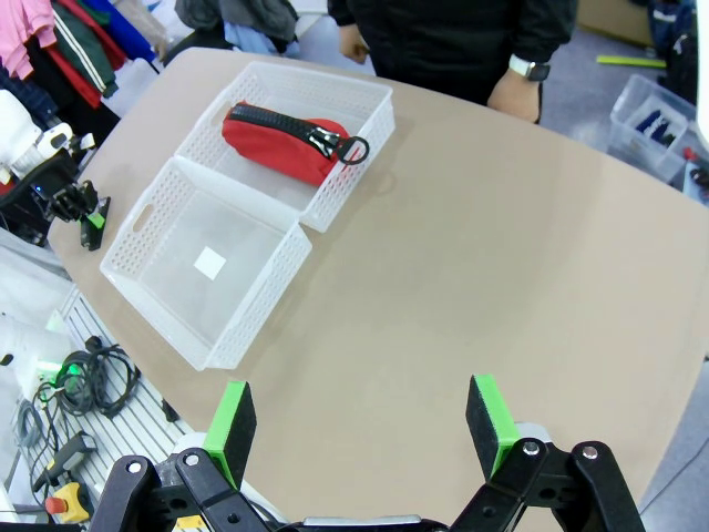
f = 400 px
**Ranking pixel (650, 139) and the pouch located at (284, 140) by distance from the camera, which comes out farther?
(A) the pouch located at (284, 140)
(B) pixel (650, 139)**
B

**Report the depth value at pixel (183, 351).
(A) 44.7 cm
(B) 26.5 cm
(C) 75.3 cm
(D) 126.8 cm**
A

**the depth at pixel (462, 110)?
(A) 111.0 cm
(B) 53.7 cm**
B

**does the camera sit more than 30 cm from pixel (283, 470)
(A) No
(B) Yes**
B

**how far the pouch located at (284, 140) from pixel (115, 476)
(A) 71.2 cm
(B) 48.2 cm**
B

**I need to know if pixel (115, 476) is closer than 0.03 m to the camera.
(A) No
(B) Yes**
A

